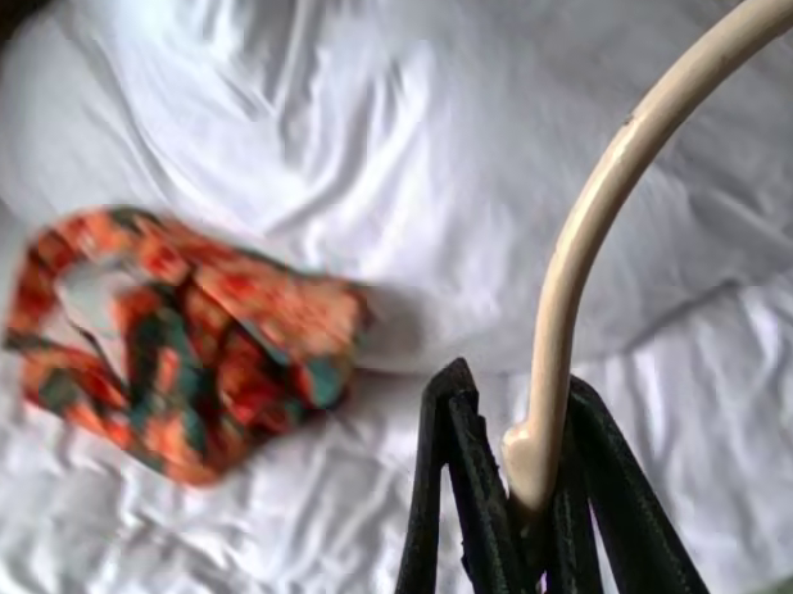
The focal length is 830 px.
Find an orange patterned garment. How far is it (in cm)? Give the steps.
Pixel: (207, 366)
Edges: (137, 457), (216, 240)
Apparent span = sqrt((216 - 137)**2 + (457 - 240)**2) = 231 px
Physical span ~ 22.7 cm
Depth = focal length * physical span / apparent span = 830 * 22.7 / 231 = 81.6 cm
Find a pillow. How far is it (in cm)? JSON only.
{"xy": [394, 161], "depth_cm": 75.3}
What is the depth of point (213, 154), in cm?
81.2
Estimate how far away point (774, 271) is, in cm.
87.1
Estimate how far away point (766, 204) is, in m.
0.80
